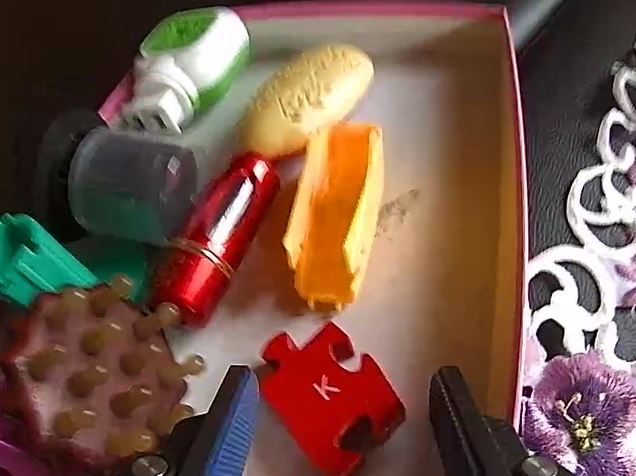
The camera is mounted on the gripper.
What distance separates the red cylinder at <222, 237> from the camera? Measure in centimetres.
16.4cm

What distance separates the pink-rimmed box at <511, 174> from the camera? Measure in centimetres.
16.1cm

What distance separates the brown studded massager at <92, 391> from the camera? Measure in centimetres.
12.0cm

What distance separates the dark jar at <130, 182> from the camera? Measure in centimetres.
16.0cm

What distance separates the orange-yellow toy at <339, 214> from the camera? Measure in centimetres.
16.5cm

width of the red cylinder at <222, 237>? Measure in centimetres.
2.4cm

